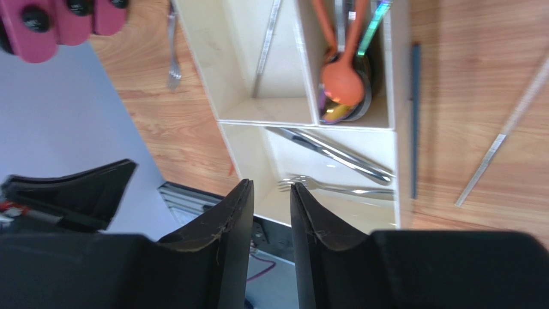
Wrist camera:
greater camera distance (the silver chopstick at (490, 154), the point at (339, 165))	The point at (339, 165)
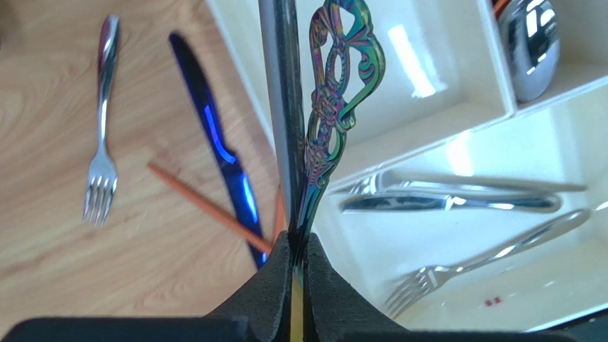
greater camera distance (the silver fork at (99, 176), the silver spoon at (530, 48))	The silver fork
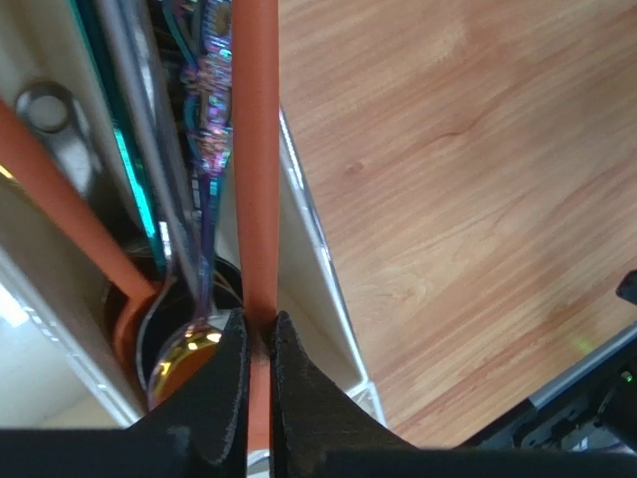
greater camera distance (the orange handle at (255, 177), the gold spoon bowl at (184, 354))	The gold spoon bowl
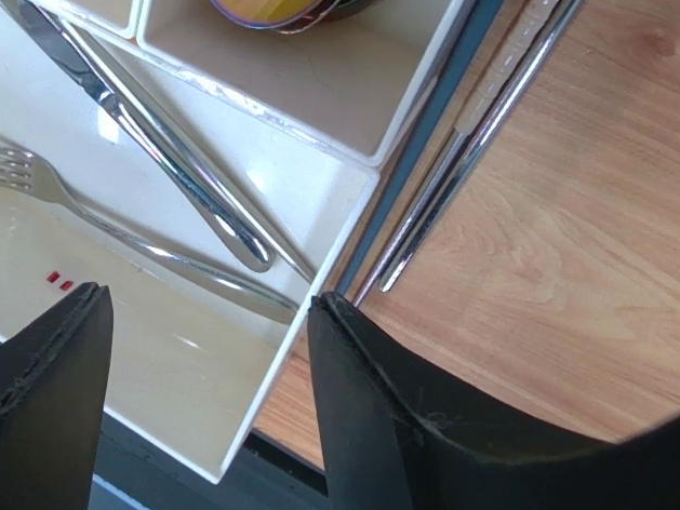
greater camera distance (the fork at (13, 174), the point at (346, 109))	The fork at (13, 174)
